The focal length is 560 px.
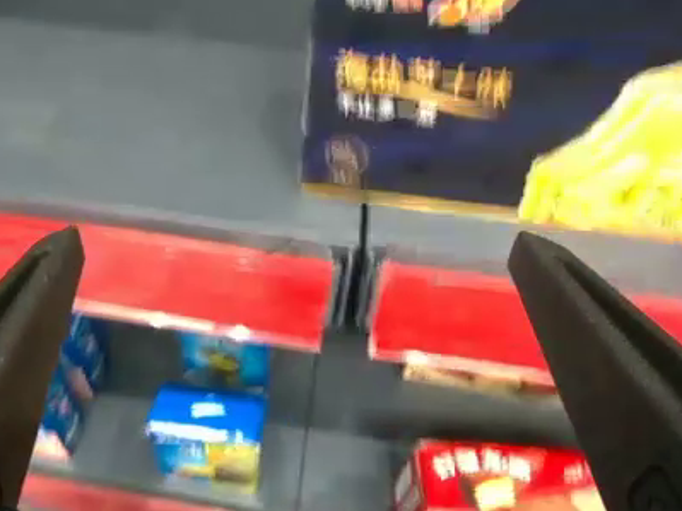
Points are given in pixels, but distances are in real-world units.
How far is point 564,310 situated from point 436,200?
0.128m

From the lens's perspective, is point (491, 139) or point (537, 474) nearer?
point (491, 139)

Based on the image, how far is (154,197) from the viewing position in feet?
0.743

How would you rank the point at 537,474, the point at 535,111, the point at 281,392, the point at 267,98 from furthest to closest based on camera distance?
the point at 281,392, the point at 537,474, the point at 267,98, the point at 535,111

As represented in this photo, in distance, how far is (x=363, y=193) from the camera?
0.764 ft

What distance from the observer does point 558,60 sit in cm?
18.5

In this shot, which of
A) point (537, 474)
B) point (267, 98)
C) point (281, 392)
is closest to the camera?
point (267, 98)

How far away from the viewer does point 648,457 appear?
8.7 centimetres

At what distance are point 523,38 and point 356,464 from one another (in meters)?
0.490

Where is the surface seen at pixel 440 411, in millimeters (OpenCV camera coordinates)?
(104, 168, 622)

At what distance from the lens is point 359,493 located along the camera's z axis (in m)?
0.562

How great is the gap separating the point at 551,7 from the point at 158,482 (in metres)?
0.521

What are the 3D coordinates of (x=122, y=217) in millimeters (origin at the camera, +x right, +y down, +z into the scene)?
(-89, -15, 218)

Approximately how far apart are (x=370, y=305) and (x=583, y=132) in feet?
0.318

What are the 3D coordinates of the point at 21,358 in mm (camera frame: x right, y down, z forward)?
(-52, 17, 85)

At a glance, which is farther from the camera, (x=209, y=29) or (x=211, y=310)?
(x=209, y=29)

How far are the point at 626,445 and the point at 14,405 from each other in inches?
3.76

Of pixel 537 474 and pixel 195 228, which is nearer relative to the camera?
pixel 195 228

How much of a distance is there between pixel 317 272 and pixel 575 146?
0.102m

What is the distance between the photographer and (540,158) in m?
0.214

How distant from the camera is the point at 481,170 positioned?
22.0 centimetres

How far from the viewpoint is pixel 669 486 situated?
0.083 m

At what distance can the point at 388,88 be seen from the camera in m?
0.196
